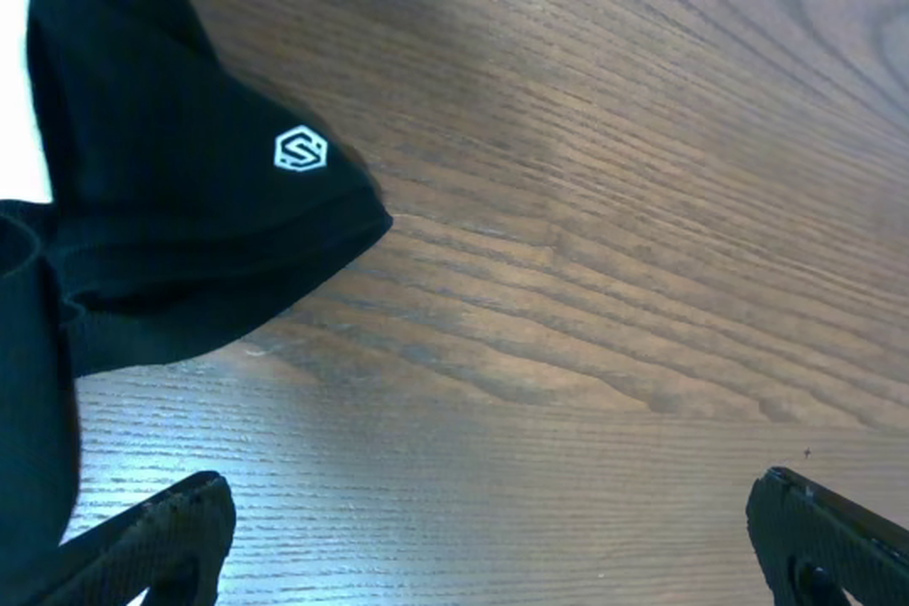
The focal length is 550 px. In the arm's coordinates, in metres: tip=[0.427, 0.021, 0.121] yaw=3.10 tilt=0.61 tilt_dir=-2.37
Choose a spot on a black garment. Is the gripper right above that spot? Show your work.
Black garment: at (120, 277)
Where the gripper would land: (346, 381)
Gap right in the image ≈ -0.070 m
Gap up in the image ≈ 0.039 m
Image right, in the arm's axes = (cos(yaw), sin(yaw)) = (cos(3.10), sin(3.10)) = (-0.999, 0.042)
Image up, in the arm's axes = (-sin(yaw), cos(yaw)) = (-0.042, -0.999)
Move = gap right × image right + gap up × image up = -0.070 × (-0.999, 0.042) + 0.039 × (-0.042, -0.999) = (0.068, -0.042) m
New position = tip + move = (0.427, 0.021) + (0.068, -0.042) = (0.495, -0.021) m
Length of the move = √(0.068² + (-0.042)²) = 0.080 m
Lined up (within 0.02 m)? 0.080 ≥ 0.02, so no
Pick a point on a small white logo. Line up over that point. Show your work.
Small white logo: at (299, 144)
Where the gripper would land: (346, 381)
Gap right in the image ≈ -0.019 m
Gap up in the image ≈ 0.086 m
Image right, in the arm's axes = (cos(yaw), sin(yaw)) = (cos(3.10), sin(3.10)) = (-0.999, 0.042)
Image up, in the arm's axes = (-sin(yaw), cos(yaw)) = (-0.042, -0.999)
Move = gap right × image right + gap up × image up = -0.019 × (-0.999, 0.042) + 0.086 × (-0.042, -0.999) = (0.015, -0.087) m
New position = tip + move = (0.427, 0.021) + (0.015, -0.087) = (0.442, -0.066) m
Length of the move = √(0.015² + (-0.087)²) = 0.088 m
Lined up before moving (within 0.02 m)? 0.088 ≥ 0.02, so no
